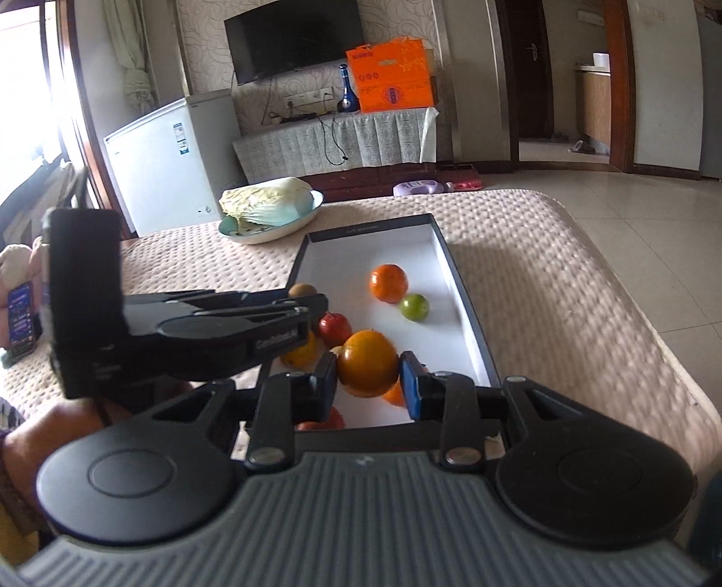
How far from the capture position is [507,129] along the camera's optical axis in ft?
6.30

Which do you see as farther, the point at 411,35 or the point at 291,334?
the point at 411,35

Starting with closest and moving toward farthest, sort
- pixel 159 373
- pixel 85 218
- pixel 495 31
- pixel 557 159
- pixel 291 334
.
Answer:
pixel 85 218 < pixel 159 373 < pixel 291 334 < pixel 495 31 < pixel 557 159

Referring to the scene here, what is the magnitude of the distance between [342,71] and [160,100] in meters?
1.60

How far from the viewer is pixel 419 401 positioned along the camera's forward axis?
3.64 inches

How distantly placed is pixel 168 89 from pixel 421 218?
2.73m

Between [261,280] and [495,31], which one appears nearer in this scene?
[261,280]

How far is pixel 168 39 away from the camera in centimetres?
178.2

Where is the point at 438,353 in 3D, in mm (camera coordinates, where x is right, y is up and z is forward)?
(63, -68, 286)

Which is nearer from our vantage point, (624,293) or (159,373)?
(159,373)

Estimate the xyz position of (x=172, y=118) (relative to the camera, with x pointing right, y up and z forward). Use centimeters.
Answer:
(-115.3, 93.8, 157.4)

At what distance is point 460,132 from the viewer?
6.515 ft

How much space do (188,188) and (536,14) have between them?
3.47 m

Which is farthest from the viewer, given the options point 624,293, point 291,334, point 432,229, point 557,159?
point 557,159

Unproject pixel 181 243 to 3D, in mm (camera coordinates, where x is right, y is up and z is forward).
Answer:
(-400, 73, 642)

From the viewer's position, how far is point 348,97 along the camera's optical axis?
1.86 metres

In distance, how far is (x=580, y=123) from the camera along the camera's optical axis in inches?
104.10

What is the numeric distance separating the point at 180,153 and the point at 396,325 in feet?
6.46

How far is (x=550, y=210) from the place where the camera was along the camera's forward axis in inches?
18.91

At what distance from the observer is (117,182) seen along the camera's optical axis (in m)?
1.97

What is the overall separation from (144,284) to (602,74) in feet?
11.01

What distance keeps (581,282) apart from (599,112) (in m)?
3.04

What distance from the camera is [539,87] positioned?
2653 millimetres
